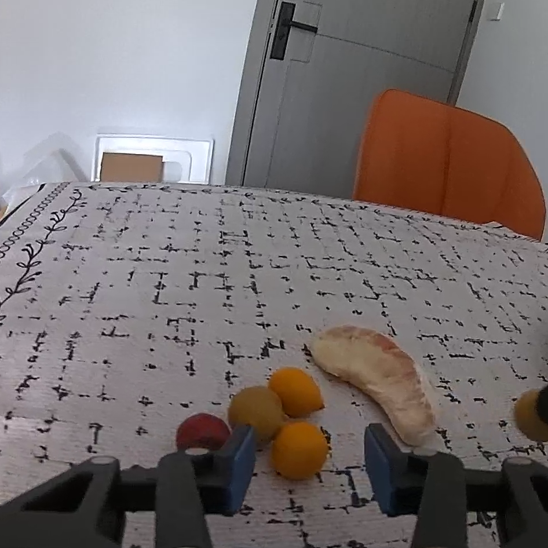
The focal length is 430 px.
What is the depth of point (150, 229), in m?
0.350
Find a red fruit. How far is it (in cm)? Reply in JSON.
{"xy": [202, 432], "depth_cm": 17.1}
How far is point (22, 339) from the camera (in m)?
0.207
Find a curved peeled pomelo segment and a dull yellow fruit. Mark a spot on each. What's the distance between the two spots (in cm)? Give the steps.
Curved peeled pomelo segment: at (383, 382), depth: about 23.4 cm
Dull yellow fruit: at (255, 410), depth: about 18.8 cm
Offset in the image plane: about 6.4 cm
Depth offset = 23.4 - 18.8 = 4.6 cm
Straight-line distance = sqrt(offset in the image plane^2 + depth offset^2) = sqrt(6.4^2 + 4.6^2) = 7.9 cm
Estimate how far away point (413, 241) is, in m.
0.444
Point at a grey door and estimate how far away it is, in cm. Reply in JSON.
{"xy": [373, 54], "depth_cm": 143.5}
